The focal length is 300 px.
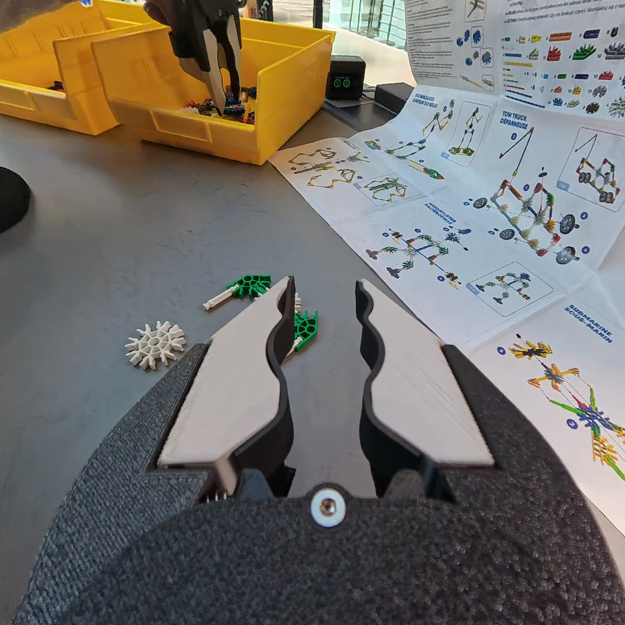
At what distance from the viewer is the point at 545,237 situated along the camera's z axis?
29.7cm

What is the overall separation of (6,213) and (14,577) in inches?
12.02

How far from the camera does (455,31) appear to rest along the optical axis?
0.337 m

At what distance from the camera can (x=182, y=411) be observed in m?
0.075

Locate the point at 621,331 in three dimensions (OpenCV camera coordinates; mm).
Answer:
(259, 15, 239)

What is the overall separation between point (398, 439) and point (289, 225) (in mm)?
286

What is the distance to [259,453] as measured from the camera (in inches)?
2.69

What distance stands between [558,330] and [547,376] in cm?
5.2

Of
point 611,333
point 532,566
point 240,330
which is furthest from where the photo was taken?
point 611,333

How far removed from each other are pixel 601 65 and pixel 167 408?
1.205 ft

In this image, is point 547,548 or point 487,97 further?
point 487,97

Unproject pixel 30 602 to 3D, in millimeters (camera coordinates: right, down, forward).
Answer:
(-43, 44, 48)

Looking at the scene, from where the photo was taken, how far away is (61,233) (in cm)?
30.3

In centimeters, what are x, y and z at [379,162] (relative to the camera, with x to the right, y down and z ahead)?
(9.5, -21.0, 41.9)

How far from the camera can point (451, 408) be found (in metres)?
0.073

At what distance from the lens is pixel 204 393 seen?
0.261 feet

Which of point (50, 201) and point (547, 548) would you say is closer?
point (547, 548)

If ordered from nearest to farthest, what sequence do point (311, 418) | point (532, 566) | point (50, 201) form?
1. point (532, 566)
2. point (311, 418)
3. point (50, 201)

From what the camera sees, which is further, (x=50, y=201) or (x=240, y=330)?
(x=50, y=201)

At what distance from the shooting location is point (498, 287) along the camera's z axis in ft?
0.886

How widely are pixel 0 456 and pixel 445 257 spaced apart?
35.5 centimetres

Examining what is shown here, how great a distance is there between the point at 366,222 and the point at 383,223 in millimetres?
19

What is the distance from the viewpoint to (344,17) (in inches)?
181.84
